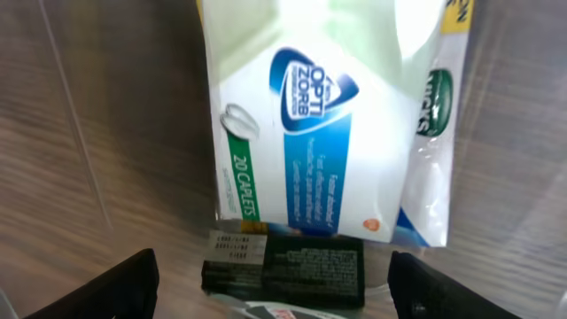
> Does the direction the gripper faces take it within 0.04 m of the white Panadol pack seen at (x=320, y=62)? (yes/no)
no
